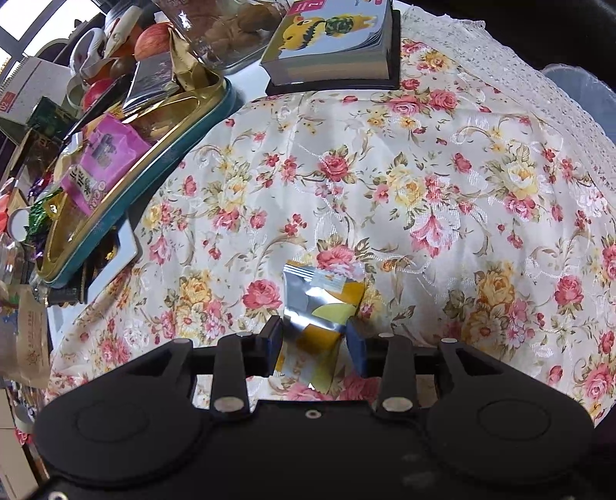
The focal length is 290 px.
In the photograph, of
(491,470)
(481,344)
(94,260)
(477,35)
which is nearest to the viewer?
(491,470)

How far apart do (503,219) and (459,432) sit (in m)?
0.164

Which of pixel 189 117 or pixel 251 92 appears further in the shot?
pixel 251 92

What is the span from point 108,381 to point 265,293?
143 mm

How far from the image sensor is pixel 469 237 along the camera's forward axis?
16.7 cm

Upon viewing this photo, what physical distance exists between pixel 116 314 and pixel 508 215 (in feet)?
1.167

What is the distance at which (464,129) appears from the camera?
0.610 ft

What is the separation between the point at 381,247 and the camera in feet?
0.580

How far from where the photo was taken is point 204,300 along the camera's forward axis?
0.694ft

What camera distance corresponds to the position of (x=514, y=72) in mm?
180

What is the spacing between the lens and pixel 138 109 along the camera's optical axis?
0.227 metres

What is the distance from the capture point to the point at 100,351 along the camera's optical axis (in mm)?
240

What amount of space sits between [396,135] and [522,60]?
0.181 m

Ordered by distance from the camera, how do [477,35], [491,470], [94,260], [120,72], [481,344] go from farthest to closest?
[120,72] > [94,260] > [477,35] > [481,344] > [491,470]

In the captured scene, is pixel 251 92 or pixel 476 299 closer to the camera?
pixel 476 299

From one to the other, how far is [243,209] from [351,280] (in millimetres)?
99

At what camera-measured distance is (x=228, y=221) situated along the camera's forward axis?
219mm

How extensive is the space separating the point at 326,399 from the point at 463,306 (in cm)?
10.5

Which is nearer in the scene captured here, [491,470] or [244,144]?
[491,470]

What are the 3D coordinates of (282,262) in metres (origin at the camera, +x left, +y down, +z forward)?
(0.023, 0.006, 0.199)

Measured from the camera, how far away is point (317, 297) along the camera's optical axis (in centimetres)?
17.2

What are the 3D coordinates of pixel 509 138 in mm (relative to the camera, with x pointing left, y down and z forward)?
(-151, -88, 172)

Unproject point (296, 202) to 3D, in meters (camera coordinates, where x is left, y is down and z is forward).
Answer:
(0.014, -0.037, 0.209)
